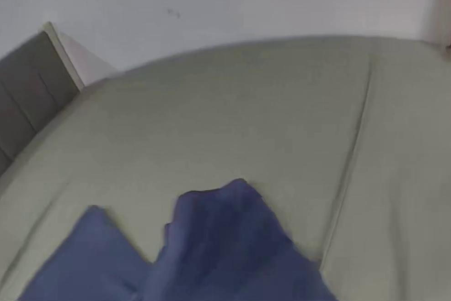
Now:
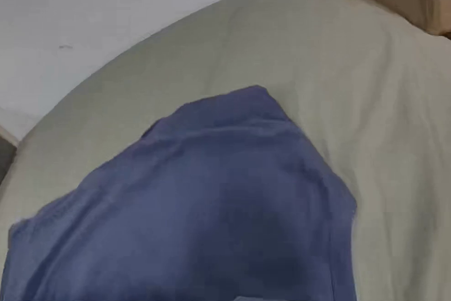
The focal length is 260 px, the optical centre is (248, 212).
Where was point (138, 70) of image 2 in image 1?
[255, 75]
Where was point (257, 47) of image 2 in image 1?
[407, 120]
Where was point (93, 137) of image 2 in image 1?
[187, 129]
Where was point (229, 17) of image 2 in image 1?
[366, 62]
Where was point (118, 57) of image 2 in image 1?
[224, 47]
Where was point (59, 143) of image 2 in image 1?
[137, 114]
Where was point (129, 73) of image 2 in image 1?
[242, 73]
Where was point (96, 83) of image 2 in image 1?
[195, 65]
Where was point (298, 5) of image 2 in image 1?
[442, 86]
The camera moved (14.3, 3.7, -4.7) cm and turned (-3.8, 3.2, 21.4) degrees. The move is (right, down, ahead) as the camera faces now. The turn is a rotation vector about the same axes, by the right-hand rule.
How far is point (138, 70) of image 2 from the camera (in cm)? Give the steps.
In image 1: (255, 75)
Lens distortion: too large to triangulate
Depth: about 55.7 cm
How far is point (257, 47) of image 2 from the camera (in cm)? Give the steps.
In image 1: (407, 120)
Lens distortion: too large to triangulate
Depth: about 39.4 cm
